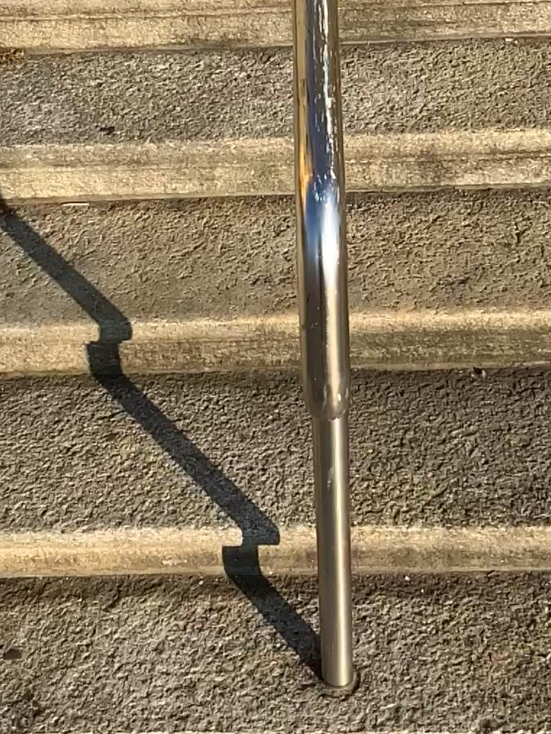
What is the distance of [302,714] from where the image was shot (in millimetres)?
1635

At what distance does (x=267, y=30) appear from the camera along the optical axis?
7.17ft

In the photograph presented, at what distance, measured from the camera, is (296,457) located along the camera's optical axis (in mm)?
1786

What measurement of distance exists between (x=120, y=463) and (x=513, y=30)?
1.05 meters

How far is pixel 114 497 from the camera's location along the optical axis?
1769 mm

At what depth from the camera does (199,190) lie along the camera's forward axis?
2.05 metres

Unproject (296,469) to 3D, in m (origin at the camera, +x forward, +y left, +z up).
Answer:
(1.78, -0.03, -0.15)

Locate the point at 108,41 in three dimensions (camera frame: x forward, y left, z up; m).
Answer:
(2.17, 0.31, 0.60)

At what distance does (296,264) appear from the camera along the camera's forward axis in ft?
5.86

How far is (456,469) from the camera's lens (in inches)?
70.0

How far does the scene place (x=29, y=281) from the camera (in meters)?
1.94

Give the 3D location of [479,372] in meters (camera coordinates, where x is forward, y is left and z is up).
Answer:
(1.94, -0.32, -0.01)

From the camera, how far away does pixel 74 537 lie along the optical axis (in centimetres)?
174

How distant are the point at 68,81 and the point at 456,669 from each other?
1.18m
